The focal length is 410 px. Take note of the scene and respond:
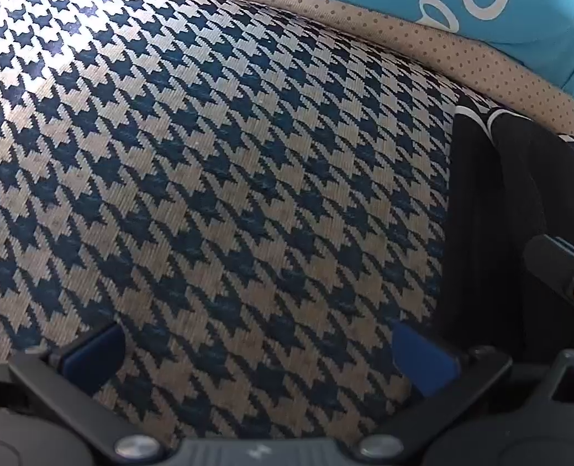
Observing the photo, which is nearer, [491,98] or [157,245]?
[157,245]

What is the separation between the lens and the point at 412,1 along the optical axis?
10.49 inches

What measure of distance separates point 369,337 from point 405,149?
0.119 m

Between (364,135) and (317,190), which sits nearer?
(317,190)

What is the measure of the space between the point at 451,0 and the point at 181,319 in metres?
0.294

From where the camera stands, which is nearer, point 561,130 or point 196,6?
point 196,6

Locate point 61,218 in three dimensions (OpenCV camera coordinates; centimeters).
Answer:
(-9.8, -0.6, 16.1)

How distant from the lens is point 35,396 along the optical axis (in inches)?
2.78

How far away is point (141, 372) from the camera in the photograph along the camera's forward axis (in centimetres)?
14.4

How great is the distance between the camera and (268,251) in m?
0.184

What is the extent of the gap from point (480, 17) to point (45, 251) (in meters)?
0.336

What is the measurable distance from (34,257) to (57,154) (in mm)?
54

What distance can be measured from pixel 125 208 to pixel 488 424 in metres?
0.161

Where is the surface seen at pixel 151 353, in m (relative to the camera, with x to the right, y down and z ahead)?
(-0.052, 0.047, 0.149)

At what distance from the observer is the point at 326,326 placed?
0.176 meters

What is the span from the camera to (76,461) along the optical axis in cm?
5.2

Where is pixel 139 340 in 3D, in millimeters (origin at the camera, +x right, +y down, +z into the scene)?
(-57, 42, 150)

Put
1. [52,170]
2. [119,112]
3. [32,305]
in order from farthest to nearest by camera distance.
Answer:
[119,112] → [52,170] → [32,305]

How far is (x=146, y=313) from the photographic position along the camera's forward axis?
15.6 centimetres

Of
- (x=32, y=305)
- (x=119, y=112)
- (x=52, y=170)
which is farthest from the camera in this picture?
(x=119, y=112)

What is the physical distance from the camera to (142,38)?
22.3 cm

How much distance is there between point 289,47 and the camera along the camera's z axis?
0.254 metres

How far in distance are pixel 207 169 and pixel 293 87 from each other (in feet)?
0.271
